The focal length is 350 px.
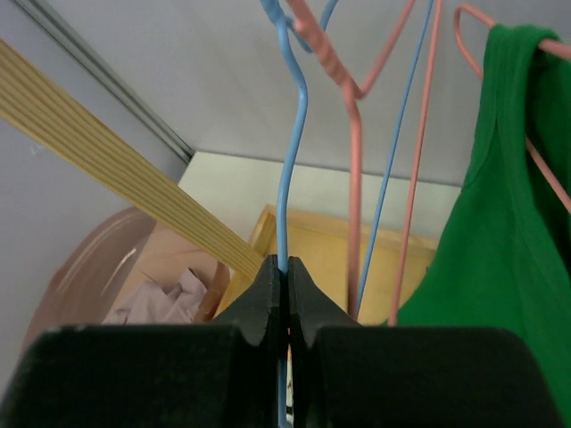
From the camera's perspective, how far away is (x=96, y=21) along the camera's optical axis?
0.549 metres

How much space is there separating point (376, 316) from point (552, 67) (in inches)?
17.12

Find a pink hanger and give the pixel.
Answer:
(352,134)

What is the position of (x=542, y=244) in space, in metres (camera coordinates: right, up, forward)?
(0.159, -0.017, 0.216)

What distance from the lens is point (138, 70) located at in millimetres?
634

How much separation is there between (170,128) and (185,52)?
30.8 cm

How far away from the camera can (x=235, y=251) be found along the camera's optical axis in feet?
1.805

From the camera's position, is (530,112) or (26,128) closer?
(530,112)

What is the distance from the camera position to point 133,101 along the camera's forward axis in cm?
72.9

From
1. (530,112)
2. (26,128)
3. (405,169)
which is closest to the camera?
(530,112)

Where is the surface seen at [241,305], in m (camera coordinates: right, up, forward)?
(-0.012, -0.023, 0.091)

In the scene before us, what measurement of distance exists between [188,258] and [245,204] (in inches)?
6.31

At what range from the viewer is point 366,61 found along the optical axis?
0.422 m

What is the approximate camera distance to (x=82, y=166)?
0.321 metres

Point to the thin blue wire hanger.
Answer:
(294, 134)

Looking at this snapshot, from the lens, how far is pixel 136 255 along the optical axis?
2.555 feet

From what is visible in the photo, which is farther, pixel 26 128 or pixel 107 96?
pixel 107 96

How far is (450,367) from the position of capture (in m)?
0.031

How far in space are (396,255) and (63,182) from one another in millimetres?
623
